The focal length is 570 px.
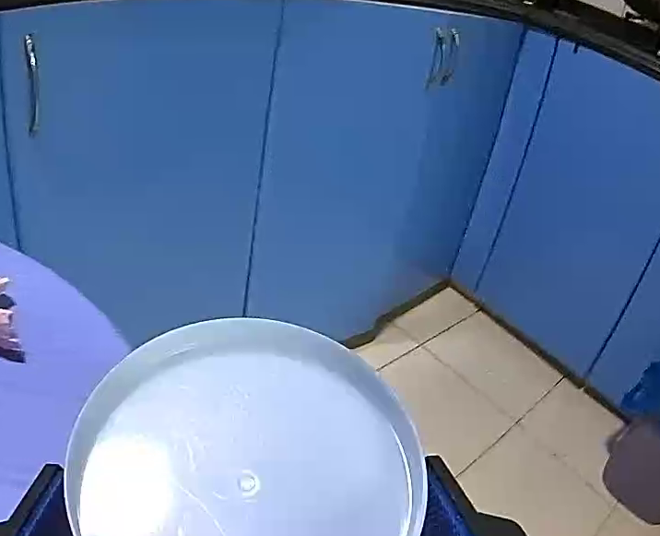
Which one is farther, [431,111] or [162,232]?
[431,111]

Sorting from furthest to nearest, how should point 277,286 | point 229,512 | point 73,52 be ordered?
point 277,286 → point 73,52 → point 229,512

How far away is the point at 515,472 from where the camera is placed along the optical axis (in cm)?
104.7

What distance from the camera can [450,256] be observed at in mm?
1446

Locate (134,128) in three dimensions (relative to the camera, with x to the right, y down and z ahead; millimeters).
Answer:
(-226, -169, 629)

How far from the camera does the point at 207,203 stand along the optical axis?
2.536ft

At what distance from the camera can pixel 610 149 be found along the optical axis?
1.089 m

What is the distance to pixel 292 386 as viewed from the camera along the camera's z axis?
0.117m

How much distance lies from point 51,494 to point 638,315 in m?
1.281

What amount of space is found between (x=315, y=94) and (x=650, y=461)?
921 mm

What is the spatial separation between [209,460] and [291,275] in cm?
89.5

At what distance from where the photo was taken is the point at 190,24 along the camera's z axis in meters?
0.609

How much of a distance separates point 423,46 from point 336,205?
0.318 meters

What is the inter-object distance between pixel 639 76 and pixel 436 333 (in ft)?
2.526

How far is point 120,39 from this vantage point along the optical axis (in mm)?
555

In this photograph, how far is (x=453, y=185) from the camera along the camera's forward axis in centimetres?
124.8

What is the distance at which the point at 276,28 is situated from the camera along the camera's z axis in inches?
27.50

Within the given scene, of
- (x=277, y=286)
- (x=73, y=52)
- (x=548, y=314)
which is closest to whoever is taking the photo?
(x=73, y=52)

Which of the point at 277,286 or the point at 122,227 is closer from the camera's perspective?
the point at 122,227

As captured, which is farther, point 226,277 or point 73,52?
point 226,277

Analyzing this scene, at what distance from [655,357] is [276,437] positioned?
49.78 inches

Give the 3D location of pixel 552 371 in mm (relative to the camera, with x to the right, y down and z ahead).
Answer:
(569, 246, 1341)

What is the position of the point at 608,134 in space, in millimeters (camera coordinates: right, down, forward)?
(599, -290, 1082)
